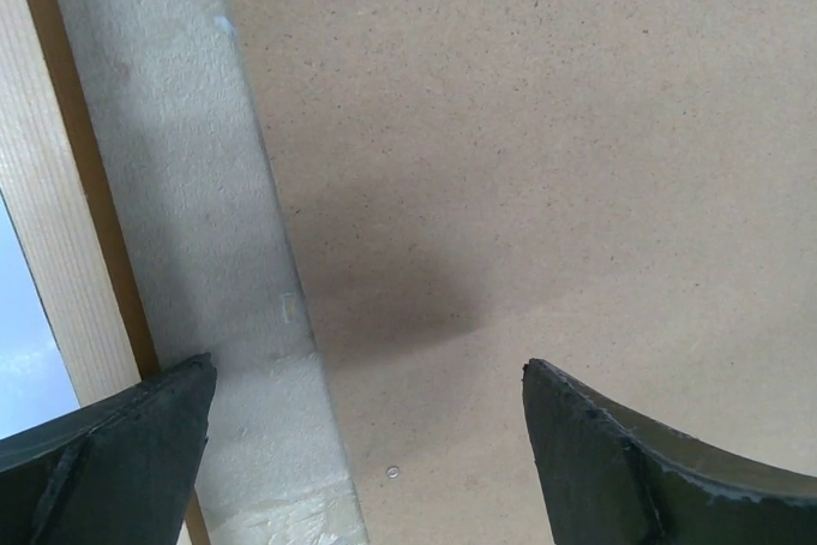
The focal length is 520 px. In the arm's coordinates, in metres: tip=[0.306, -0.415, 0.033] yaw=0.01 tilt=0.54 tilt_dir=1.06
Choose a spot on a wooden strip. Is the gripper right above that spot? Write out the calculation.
Wooden strip: at (1, 25)
Where the gripper would land: (357, 344)
Offset right in the picture ≈ -0.075 m
Offset up in the picture ≈ 0.087 m
Picture right, in the arm's axes = (cos(yaw), sin(yaw)) = (cos(0.01), sin(0.01)) = (1.000, 0.010)
Picture up, in the arm's axes = (-sin(yaw), cos(yaw)) = (-0.010, 1.000)
Move = offset right × picture right + offset up × picture up = -0.075 × (1.000, 0.010) + 0.087 × (-0.010, 1.000) = (-0.076, 0.086) m
Goal = tip + move = (0.306, -0.415) + (-0.076, 0.086) = (0.230, -0.329) m
Distance to move = √((-0.076)² + 0.086²) = 0.115 m
Lined up (within 0.02 m)? 0.115 ≥ 0.02, so no
